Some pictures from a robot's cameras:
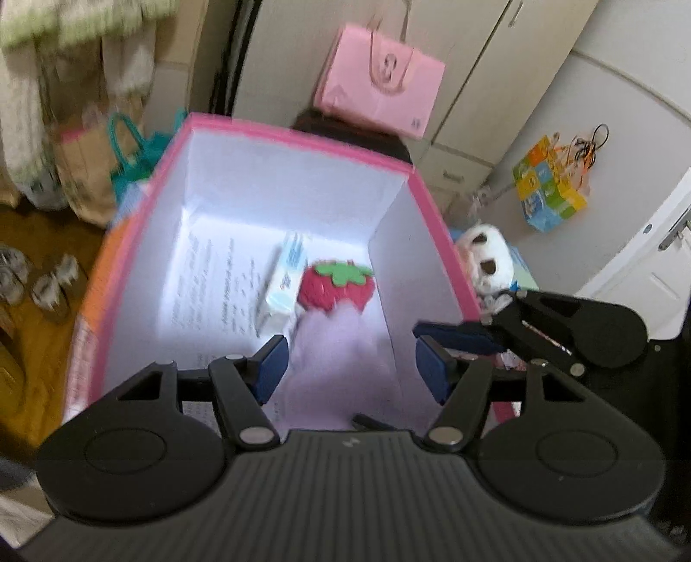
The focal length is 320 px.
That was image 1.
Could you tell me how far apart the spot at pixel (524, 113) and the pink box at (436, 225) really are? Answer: They're about 1128 millimeters apart.
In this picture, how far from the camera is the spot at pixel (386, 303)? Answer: 296 millimeters.
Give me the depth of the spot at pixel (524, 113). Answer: About 1010 millimeters.
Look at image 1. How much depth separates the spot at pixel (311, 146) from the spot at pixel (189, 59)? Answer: 524 millimeters farther.
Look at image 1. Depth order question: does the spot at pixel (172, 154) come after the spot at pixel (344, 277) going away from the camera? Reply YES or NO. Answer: NO
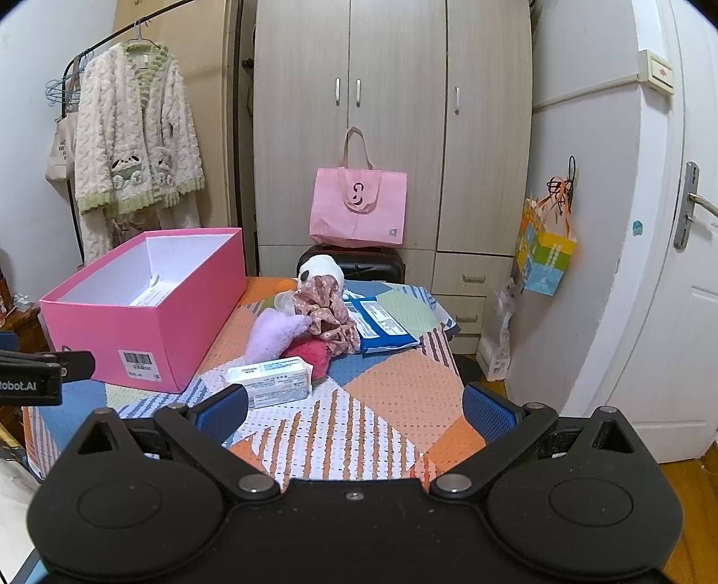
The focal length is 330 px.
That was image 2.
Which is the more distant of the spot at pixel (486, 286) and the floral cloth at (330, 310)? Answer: That would be the spot at pixel (486, 286).
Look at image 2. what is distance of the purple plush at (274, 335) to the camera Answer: About 342 millimeters.
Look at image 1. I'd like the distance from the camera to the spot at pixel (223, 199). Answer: 279 millimeters, roughly.
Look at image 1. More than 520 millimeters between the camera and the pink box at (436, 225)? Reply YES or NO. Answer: NO
